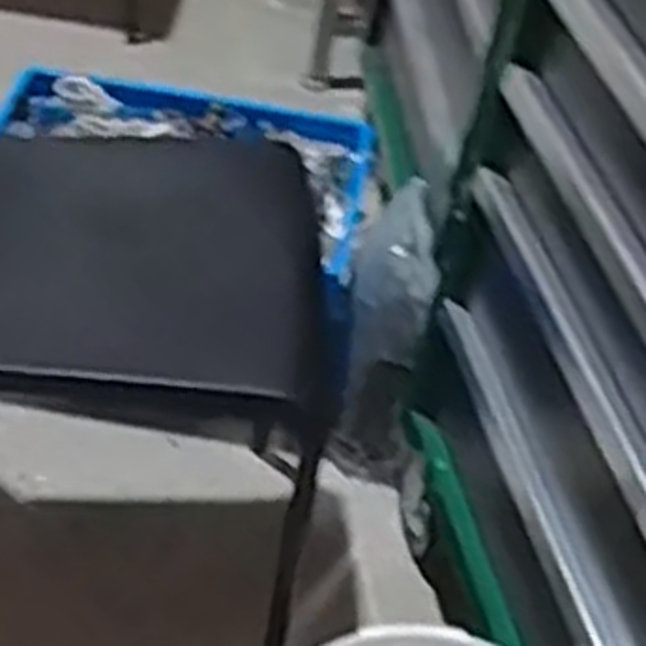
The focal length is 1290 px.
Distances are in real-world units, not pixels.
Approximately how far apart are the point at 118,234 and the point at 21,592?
0.412 meters

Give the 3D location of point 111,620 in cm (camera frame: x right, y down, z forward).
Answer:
(-23.1, 32.5, 138.0)

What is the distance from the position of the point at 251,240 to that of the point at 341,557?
1.248ft

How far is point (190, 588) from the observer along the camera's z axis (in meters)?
1.399

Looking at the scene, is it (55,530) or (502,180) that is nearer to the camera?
(502,180)

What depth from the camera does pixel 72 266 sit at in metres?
1.371

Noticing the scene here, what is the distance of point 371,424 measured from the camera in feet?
5.210

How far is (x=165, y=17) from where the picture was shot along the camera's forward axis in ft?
7.632

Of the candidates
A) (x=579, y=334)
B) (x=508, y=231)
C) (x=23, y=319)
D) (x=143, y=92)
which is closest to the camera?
(x=579, y=334)

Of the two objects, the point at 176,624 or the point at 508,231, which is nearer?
the point at 508,231

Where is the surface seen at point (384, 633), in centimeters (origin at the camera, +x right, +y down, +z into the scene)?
(5.1, 25.4, 104.4)

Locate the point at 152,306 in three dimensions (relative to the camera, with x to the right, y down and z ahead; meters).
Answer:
(-0.187, -0.018, 1.420)

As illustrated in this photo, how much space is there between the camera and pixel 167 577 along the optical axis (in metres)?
1.413

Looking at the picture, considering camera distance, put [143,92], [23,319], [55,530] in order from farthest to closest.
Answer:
[143,92]
[55,530]
[23,319]

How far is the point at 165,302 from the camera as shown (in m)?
1.422

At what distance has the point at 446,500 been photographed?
1435 millimetres

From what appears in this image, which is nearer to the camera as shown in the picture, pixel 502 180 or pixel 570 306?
pixel 570 306

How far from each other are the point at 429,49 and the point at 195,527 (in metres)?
0.698

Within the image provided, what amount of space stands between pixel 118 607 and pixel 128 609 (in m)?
0.011

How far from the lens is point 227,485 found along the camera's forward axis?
1632 mm

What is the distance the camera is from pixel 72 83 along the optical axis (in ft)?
5.487

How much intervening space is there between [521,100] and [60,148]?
17.86 inches

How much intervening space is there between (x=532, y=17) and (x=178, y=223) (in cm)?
45.0
